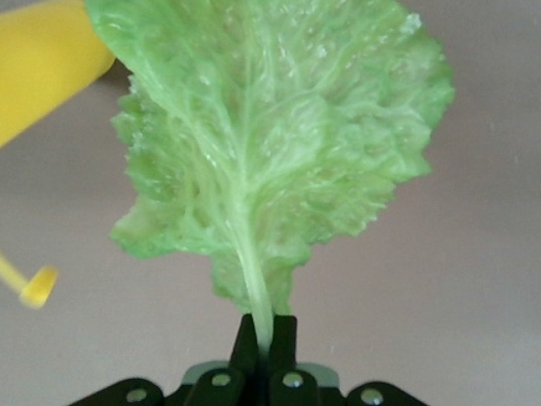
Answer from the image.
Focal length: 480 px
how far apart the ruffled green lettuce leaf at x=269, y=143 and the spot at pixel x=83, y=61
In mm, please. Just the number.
137

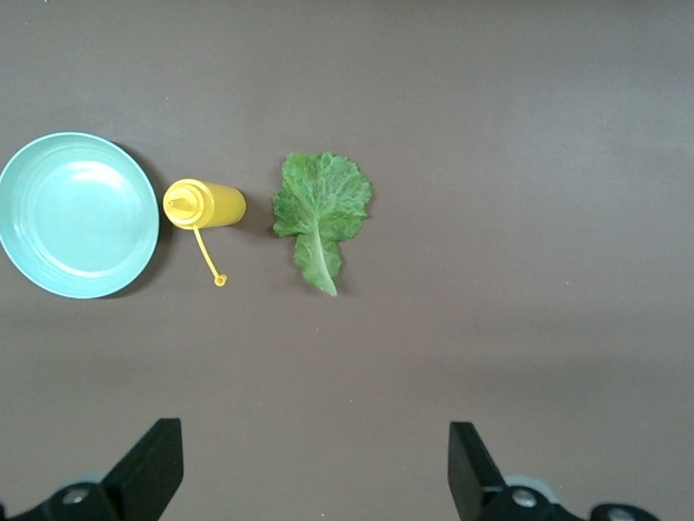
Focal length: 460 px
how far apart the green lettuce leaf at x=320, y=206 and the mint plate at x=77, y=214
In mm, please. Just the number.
305

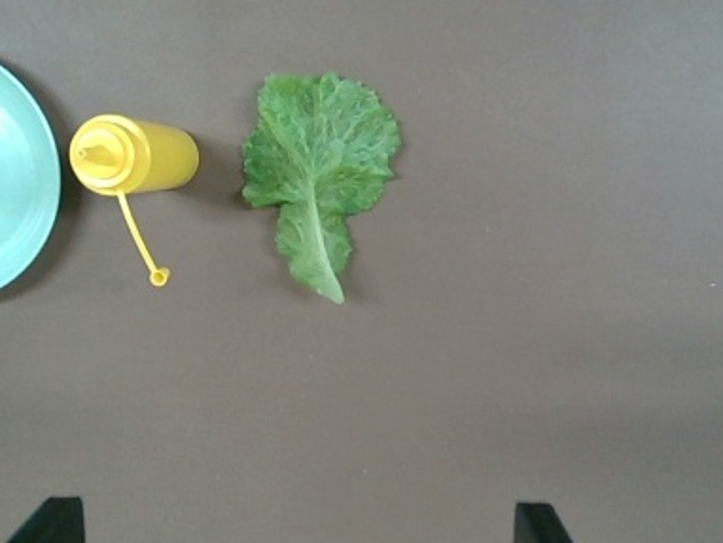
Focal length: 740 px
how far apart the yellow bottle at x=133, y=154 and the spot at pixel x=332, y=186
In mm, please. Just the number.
172

